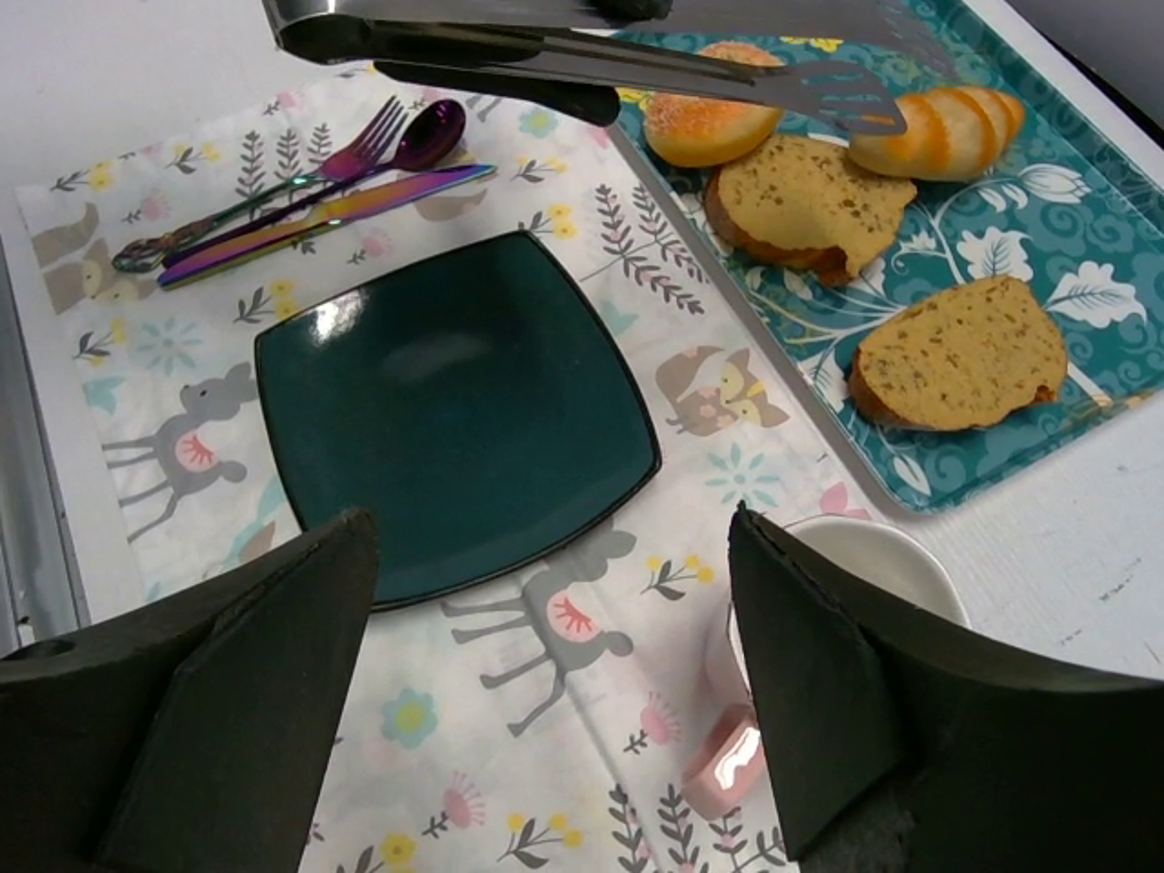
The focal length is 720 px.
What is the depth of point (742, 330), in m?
0.412
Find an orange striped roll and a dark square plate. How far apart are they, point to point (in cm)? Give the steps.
Orange striped roll: pixel (964, 126), depth ≈ 40.2 cm
Dark square plate: pixel (455, 399), depth ≈ 38.1 cm
Gap across the image ≈ 32.7 cm
Depth gap = 40.2 - 38.1 = 2.1 cm
Distance = √(gap across the image² + depth gap²) = √(32.7² + 2.1²) = 32.8 cm
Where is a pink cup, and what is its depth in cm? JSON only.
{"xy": [870, 550], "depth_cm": 25.7}
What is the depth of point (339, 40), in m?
0.185
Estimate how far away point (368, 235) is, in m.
0.442
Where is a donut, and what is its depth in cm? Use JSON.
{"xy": [693, 131], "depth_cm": 40.8}
